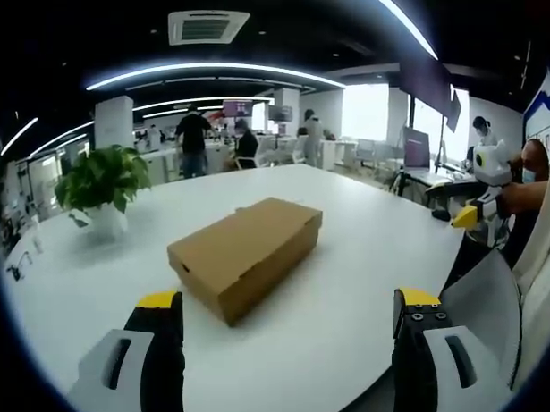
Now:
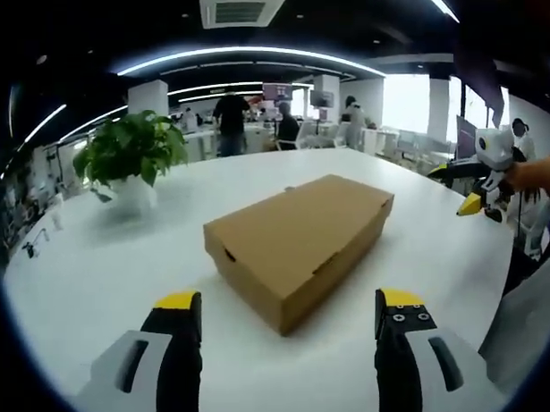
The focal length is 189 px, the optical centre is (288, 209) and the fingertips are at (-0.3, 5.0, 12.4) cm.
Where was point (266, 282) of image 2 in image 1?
[209, 284]
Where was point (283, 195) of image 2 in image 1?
[233, 216]
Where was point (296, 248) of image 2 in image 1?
[231, 260]
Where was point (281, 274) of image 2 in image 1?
[219, 278]
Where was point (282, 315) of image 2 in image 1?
[221, 308]
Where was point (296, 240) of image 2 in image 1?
[232, 255]
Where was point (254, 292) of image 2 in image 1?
[203, 293]
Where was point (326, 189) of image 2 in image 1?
[266, 209]
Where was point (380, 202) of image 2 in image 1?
[305, 220]
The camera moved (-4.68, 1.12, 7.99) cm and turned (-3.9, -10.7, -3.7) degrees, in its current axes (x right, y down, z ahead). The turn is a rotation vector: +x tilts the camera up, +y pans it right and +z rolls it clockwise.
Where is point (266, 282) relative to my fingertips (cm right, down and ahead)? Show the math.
Match in image 1: (209, 284)
Lens distortion: too large to triangulate
Estimated depth ≈ 15.6 cm
Right of the camera ≈ -1.9 cm
Down from the camera ≈ 6.4 cm
Offset = (right, down, depth) - fingertips = (-1.9, 6.4, 15.6) - (-0.3, 5.0, 12.4) = (-1.6, 1.4, 3.2) cm
Between the fingers? no
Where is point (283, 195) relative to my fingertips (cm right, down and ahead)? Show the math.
Match in image 1: (233, 216)
Lens distortion: too large to triangulate
Estimated depth ≈ 31.5 cm
Right of the camera ≈ -1.0 cm
Down from the camera ≈ -2.3 cm
Offset = (right, down, depth) - fingertips = (-1.0, -2.3, 31.5) - (-0.3, 5.0, 12.4) = (-0.7, -7.3, 19.1) cm
Between the fingers? no
